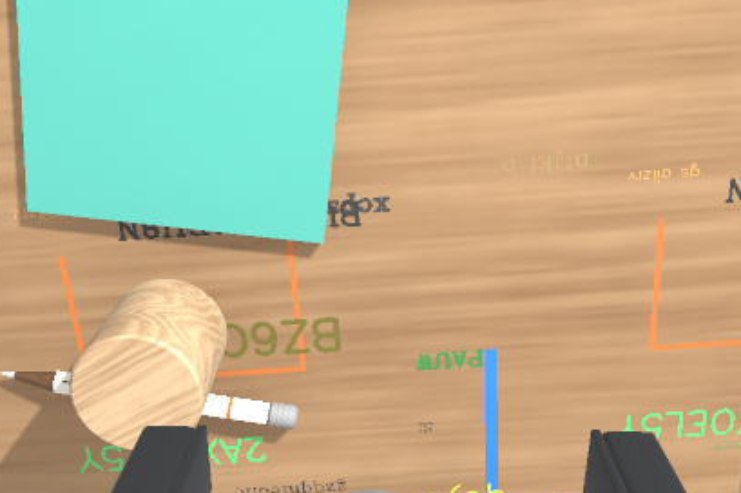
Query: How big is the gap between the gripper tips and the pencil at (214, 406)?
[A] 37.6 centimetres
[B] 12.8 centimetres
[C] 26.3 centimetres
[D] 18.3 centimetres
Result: B
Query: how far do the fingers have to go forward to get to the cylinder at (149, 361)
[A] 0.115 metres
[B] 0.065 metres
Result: B
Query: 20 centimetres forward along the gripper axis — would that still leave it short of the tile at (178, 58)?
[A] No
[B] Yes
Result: A
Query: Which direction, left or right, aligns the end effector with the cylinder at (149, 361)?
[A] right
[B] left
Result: B
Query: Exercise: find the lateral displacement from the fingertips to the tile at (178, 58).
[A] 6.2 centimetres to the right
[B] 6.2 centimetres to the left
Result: B
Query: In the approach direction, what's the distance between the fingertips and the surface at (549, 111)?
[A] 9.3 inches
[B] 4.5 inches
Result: B
